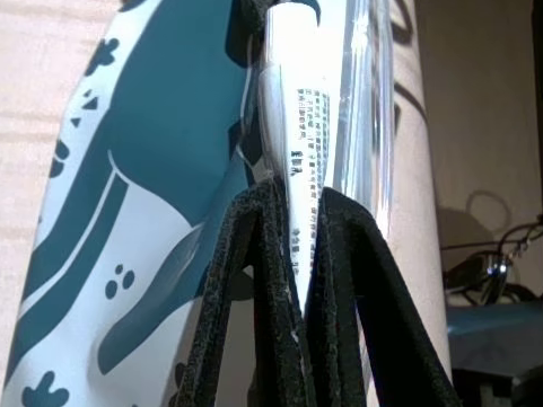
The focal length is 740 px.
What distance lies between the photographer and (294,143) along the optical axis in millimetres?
119

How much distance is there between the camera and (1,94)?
273mm

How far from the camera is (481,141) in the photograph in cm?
135.5

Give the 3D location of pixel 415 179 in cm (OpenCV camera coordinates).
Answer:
(5.8, -0.9, 30.1)

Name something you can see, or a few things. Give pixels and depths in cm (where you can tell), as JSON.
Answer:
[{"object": "stick", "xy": [297, 122], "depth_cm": 12.1}, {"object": "bag", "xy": [142, 188]}]

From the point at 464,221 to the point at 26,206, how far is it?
42.43 inches

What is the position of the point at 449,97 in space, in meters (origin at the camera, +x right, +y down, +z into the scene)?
(0.326, -0.194, 1.387)

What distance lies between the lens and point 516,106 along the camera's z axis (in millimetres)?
1420

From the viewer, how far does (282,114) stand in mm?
121

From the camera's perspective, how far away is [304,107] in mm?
122

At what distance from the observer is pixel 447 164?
4.277 feet

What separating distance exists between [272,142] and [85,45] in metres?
0.195

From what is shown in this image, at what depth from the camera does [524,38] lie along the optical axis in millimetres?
1514
